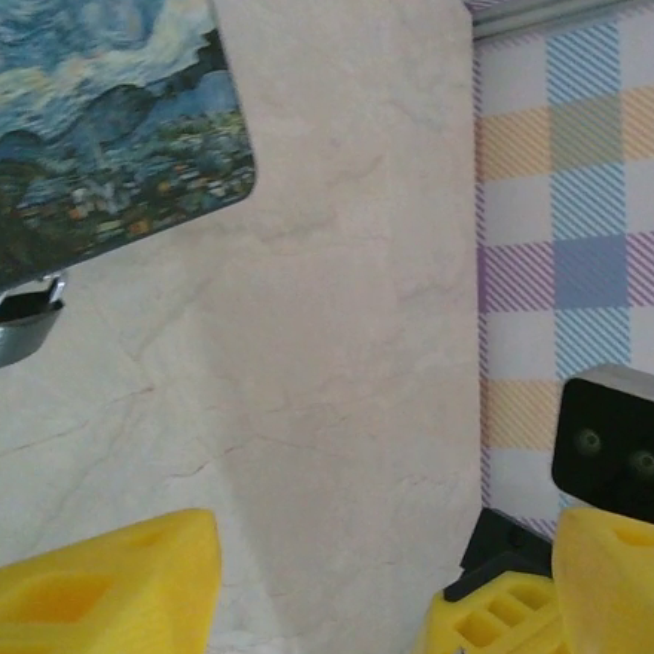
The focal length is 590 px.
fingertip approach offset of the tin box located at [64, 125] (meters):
0.105
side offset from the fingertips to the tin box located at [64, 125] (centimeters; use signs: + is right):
-9.1
